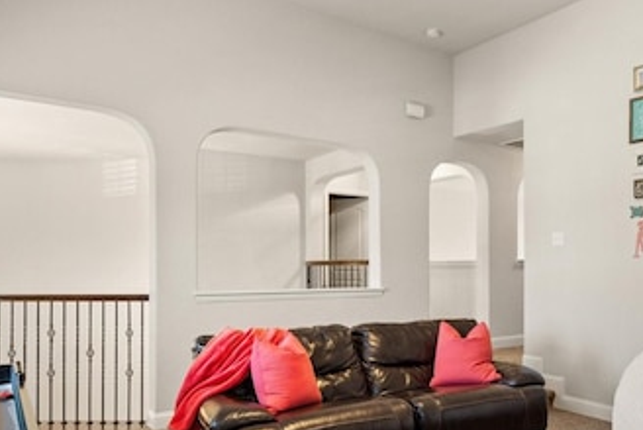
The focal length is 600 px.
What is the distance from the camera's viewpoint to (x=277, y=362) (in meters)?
3.13

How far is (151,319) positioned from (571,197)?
133 inches

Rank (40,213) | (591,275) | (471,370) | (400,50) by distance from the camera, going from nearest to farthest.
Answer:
(471,370)
(591,275)
(400,50)
(40,213)

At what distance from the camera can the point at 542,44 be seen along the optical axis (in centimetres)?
504

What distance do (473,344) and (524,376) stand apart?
37 cm

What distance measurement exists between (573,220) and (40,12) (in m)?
4.09

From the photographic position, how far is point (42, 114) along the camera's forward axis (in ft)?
21.4

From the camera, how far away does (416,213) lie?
18.9 feet

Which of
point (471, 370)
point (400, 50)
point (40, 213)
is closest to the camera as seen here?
point (471, 370)

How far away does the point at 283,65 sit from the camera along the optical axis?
17.2 feet

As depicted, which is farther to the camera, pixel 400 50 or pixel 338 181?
pixel 338 181

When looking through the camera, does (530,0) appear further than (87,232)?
No

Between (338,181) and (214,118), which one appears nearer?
(214,118)

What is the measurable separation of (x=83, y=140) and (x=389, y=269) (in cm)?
425

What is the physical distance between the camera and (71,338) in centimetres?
865

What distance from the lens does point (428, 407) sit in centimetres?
310

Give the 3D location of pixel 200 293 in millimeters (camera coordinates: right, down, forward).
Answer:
(-896, 618, 4767)

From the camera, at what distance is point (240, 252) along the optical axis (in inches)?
342

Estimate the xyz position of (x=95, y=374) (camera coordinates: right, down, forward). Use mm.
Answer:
(-2986, 2174, 8501)

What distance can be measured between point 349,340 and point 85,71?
2.61 m

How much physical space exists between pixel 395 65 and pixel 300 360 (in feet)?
11.5

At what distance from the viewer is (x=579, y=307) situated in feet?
14.8

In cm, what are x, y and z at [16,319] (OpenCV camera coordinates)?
(-398, 142, 862)
